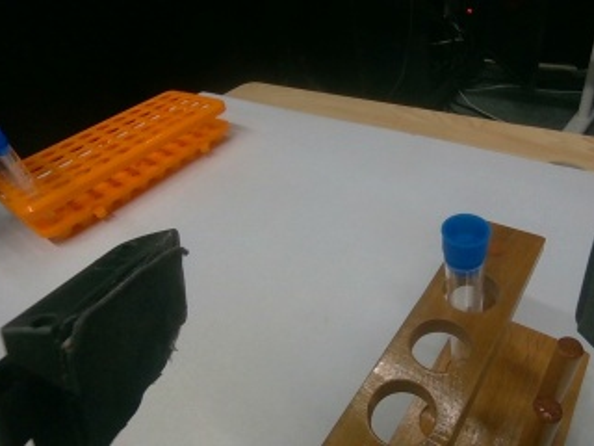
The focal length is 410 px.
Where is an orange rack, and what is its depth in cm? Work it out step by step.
Location: (101, 168)
Endpoints: (14, 213), (221, 112)
Size in the image = √((221 - 14)² + (213 - 112)²) = 230 px
Actual size ≈ 22.9 cm
Depth = focal length · actual size / size in the image = 410 · 22.9 / 230 = 40.8 cm
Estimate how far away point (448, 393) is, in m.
0.137
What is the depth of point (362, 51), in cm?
154.1
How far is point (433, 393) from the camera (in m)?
0.137
